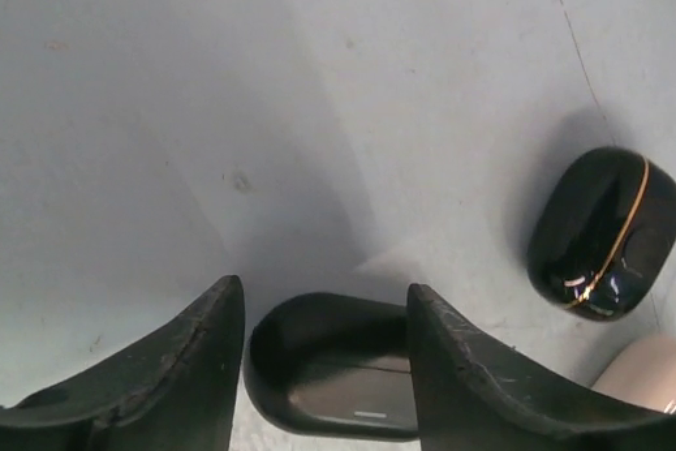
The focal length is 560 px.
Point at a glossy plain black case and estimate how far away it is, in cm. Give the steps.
Location: (327, 364)
Opposite edges: (328, 435), (338, 295)
Size in the image = √((338 − 328)² + (435 − 295)²) = 140 px
Physical size ≈ 3.7 cm
Distance from the camera = focal length × physical size ÷ size in the image = 560 × 3.7 ÷ 140 = 14.8 cm
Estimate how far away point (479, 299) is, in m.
0.182
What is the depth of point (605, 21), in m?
0.174
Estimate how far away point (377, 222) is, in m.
0.164
